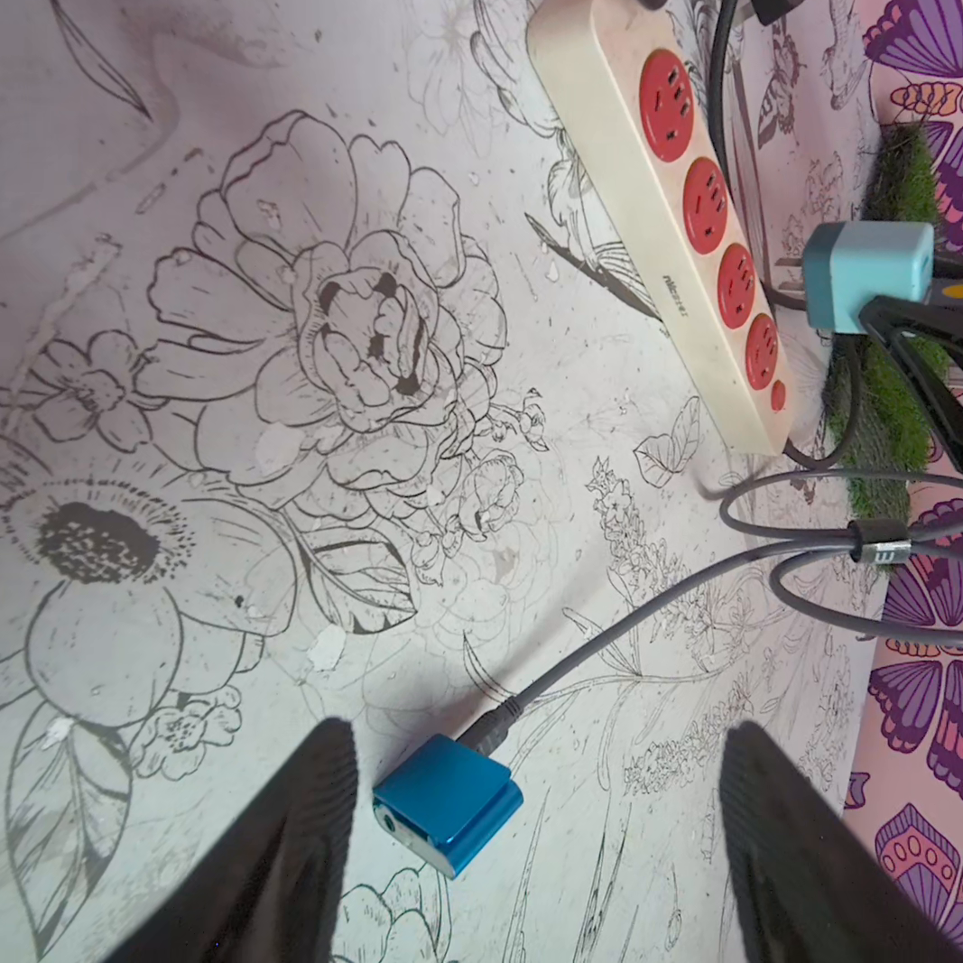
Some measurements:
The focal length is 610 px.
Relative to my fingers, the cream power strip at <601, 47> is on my right.
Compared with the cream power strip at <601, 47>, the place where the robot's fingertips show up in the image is lower.
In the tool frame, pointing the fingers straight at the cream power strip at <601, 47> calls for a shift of 1.8 centimeters to the right and 9.8 centimeters up.
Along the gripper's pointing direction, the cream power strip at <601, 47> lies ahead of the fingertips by 16.7 centimeters.
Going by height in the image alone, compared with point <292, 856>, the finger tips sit higher.
